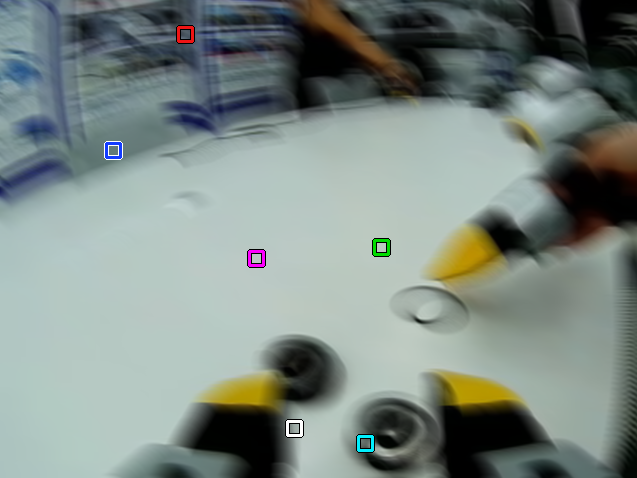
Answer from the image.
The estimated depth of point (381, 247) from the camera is 0.328 m.
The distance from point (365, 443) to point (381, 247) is 0.217 m.
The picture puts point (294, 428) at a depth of 0.165 m.
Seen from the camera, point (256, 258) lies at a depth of 0.335 m.
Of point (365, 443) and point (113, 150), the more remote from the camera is point (113, 150).
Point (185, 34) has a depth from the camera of 1.785 m.
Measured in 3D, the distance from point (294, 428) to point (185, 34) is 2.382 m.
